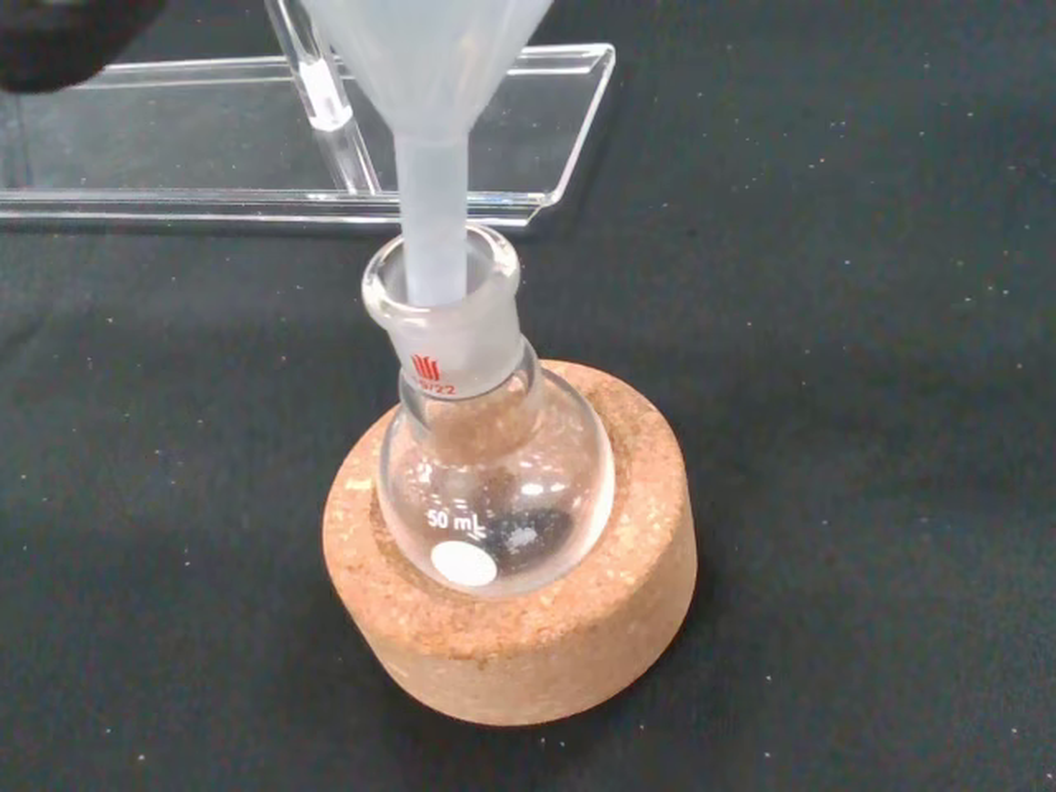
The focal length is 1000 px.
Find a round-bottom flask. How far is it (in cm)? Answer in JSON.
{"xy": [497, 477], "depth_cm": 18.8}
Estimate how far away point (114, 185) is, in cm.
38.2
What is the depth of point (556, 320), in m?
0.29
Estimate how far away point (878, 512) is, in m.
0.23
